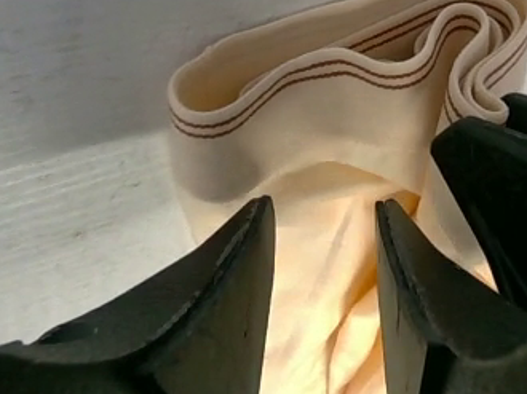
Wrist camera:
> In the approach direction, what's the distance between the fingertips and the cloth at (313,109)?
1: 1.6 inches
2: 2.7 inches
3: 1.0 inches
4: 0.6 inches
4: 0.6 inches
